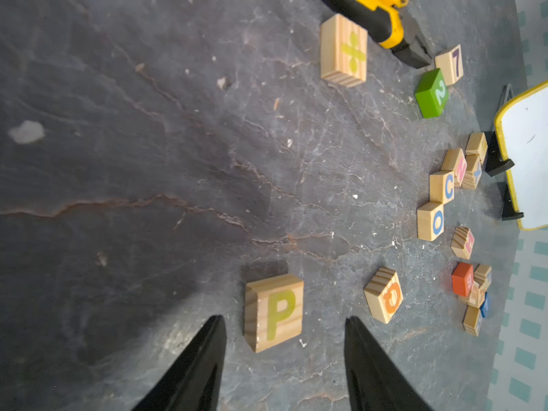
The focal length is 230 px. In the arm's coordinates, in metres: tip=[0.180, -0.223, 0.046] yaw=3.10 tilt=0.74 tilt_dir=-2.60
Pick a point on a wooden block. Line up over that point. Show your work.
Wooden block: at (274, 296)
Going straight down, the gripper lands at: (253, 304)
Gap right in the image: about 0.011 m
Gap up in the image: about 0.001 m
Image right, in the arm's axes = (cos(yaw), sin(yaw)) = (cos(3.10), sin(3.10)) = (-0.999, 0.042)
Image up, in the arm's axes = (-sin(yaw), cos(yaw)) = (-0.042, -0.999)
Move = gap right * image right + gap up * image up = 0.011 * (-0.999, 0.042) + 0.001 * (-0.042, -0.999) = (-0.011, -0.001) m
Goal = tip + move = (0.180, -0.223) + (-0.011, -0.001) = (0.169, -0.224) m
Distance to move = sqrt((-0.011)^2 + (-0.001)^2) = 0.011 m
Lined up before the move (within 0.02 m)? 0.011 < 0.02, so yes
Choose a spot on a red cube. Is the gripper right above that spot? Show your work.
Red cube: at (463, 273)
Going straight down, the gripper lands at: (253, 304)
Gap right in the image: about 0.310 m
Gap up in the image: about -0.059 m, after correcting for the viewing angle (in raw pixels, the point is above the landing spot)
Image right, in the arm's axes = (cos(yaw), sin(yaw)) = (cos(3.10), sin(3.10)) = (-0.999, 0.042)
Image up, in the arm's axes = (-sin(yaw), cos(yaw)) = (-0.042, -0.999)
Move = gap right * image right + gap up * image up = 0.310 * (-0.999, 0.042) + (-0.059) * (-0.042, -0.999) = (-0.307, 0.072) m
Goal = tip + move = (0.180, -0.223) + (-0.307, 0.072) = (-0.127, -0.151) m
Distance to move = sqrt((-0.307)^2 + 0.072^2) = 0.315 m
Lined up (within 0.02 m)? 0.315 >= 0.02, so no
